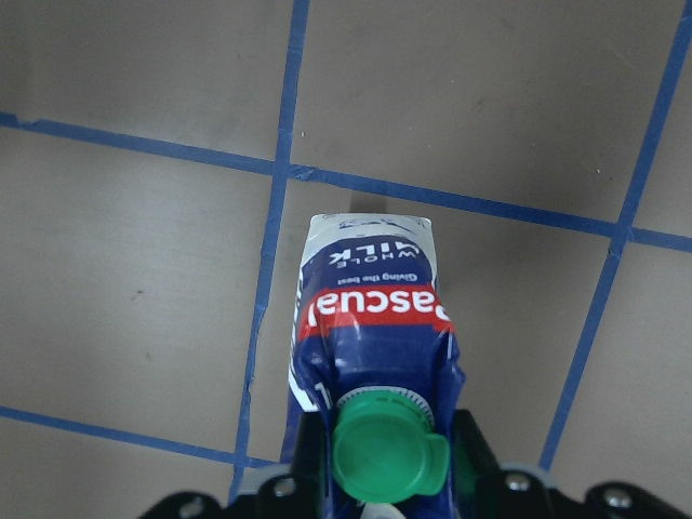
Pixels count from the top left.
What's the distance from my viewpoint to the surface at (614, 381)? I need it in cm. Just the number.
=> 37.2
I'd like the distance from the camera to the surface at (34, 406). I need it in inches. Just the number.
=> 16.3
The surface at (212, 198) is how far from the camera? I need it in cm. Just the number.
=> 35.7
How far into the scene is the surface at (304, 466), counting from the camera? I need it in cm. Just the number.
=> 12.3
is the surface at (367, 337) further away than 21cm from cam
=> no
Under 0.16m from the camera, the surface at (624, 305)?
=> no
